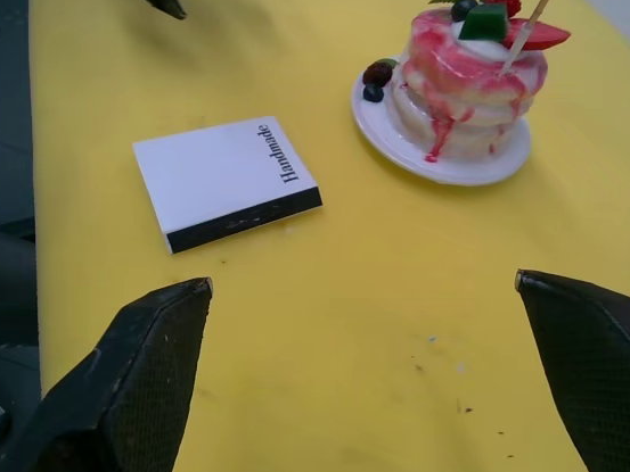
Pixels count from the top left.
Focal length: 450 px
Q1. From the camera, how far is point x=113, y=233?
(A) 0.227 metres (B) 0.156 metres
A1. A

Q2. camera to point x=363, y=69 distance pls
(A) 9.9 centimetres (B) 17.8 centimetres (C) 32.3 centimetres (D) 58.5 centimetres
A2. C

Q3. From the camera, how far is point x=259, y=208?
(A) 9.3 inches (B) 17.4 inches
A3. A

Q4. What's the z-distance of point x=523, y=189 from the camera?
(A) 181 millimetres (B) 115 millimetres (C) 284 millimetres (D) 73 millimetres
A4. C

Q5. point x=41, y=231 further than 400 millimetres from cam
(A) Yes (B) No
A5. B

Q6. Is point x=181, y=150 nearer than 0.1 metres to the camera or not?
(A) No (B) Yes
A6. A

